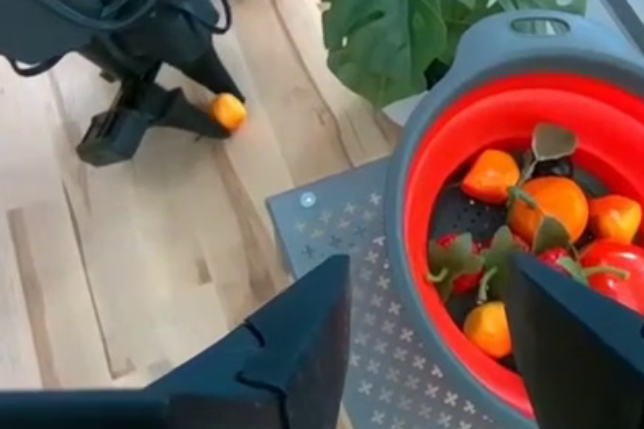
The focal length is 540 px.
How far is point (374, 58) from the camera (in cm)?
32.1
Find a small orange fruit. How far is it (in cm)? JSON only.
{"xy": [557, 194], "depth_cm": 29.7}
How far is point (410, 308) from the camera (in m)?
0.221
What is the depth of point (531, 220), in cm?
29.1
